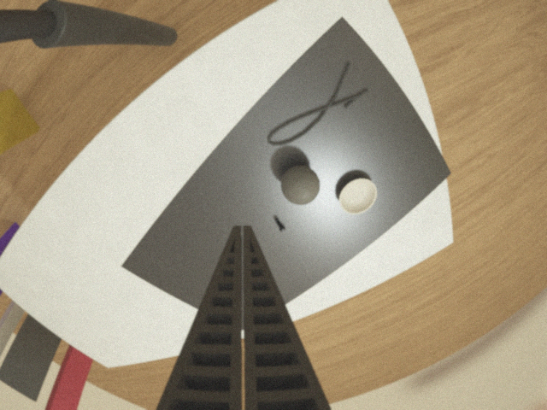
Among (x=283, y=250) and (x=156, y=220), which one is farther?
(x=283, y=250)

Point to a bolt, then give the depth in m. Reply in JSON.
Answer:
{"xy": [279, 225], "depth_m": 0.520}

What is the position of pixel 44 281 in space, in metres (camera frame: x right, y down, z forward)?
(-0.698, 0.242, 0.585)

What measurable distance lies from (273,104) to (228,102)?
0.07m

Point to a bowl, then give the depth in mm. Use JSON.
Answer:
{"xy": [357, 196], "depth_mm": 508}

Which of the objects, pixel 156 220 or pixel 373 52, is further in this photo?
pixel 156 220

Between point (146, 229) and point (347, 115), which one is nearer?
point (347, 115)

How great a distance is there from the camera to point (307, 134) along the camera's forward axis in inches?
17.23

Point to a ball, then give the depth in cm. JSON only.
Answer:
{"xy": [300, 184], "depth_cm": 41.7}

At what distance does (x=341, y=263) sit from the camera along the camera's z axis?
60.8cm

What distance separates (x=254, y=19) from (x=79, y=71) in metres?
1.13

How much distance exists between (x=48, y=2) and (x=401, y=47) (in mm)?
599

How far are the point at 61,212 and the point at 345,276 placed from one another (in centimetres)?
69.6

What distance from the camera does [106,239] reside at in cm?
51.7

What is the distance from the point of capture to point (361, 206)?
0.51 metres

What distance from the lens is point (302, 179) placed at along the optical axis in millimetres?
417

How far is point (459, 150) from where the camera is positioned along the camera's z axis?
134.0 centimetres

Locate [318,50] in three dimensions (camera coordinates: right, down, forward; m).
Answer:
(0.075, -0.237, 0.365)

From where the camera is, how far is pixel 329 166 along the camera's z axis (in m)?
0.47

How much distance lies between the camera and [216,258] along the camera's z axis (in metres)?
0.57
